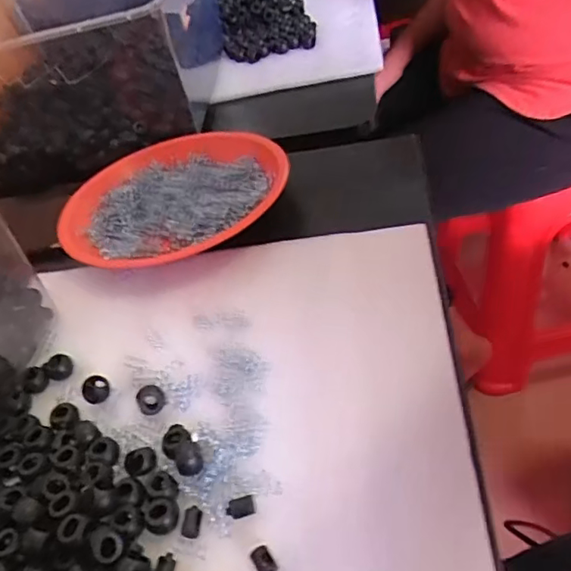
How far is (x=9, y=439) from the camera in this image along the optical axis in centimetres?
33.4

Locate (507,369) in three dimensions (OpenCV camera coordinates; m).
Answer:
(0.453, 0.171, 1.144)

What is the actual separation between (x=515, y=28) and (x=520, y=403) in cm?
74.0

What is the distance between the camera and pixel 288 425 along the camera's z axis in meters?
0.309

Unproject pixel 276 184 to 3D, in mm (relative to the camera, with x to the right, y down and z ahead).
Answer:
(-7, -79, 436)

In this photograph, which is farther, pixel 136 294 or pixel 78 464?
pixel 136 294

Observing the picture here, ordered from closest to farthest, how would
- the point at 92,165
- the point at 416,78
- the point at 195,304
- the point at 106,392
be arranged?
the point at 106,392
the point at 195,304
the point at 92,165
the point at 416,78

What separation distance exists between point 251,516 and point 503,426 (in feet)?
3.250

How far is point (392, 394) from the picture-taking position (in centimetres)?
30.6

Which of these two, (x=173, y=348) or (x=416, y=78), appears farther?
(x=416, y=78)

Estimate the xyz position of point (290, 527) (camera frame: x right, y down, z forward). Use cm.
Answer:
(0.2, 11.8, 27.2)

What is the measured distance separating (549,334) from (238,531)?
3.121 ft

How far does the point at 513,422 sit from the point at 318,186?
0.856 metres

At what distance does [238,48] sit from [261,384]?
516 millimetres

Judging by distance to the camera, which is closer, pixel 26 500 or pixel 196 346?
pixel 26 500

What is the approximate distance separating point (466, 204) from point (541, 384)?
50.5 cm

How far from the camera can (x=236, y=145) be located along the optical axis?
516 mm

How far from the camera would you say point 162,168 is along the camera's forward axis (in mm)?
520

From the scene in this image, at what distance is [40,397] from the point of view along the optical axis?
0.361m

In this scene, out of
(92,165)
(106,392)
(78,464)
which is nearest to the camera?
(78,464)

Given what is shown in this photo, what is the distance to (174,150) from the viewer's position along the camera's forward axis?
537mm

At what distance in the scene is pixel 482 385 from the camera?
1.164 metres

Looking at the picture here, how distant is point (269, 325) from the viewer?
1.187 ft
